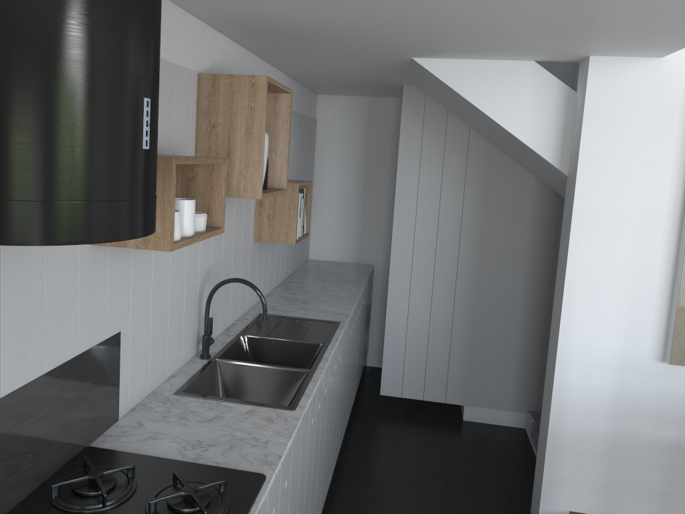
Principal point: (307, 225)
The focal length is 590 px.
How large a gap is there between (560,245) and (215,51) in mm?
1879

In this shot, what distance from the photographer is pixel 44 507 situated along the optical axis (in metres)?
1.44

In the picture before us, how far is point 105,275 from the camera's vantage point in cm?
177

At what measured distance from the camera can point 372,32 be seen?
241 cm

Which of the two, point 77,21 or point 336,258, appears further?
point 336,258

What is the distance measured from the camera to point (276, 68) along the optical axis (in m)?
3.58

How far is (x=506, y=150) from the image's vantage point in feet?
12.2

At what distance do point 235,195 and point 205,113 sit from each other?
0.35 meters

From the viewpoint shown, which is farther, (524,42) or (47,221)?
(524,42)

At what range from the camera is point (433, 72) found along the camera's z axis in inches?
116

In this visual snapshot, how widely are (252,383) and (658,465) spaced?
195 cm

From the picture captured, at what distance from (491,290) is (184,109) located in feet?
8.56

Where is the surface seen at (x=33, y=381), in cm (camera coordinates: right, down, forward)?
(-68, 39, 147)

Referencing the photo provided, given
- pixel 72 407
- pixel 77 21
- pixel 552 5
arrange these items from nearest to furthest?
pixel 77 21 < pixel 72 407 < pixel 552 5

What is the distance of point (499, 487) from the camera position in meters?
3.30

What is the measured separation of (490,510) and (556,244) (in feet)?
5.68

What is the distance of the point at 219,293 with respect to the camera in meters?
2.83

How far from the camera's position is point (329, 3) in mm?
1984

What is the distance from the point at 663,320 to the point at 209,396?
2.06 metres

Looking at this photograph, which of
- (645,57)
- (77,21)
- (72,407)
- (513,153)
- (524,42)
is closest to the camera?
(77,21)

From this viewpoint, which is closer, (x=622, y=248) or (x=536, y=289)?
(x=622, y=248)

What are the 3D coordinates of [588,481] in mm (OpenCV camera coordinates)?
(1348, 1229, 2837)

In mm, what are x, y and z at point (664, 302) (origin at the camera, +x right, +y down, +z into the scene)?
(1623, 353, 2691)
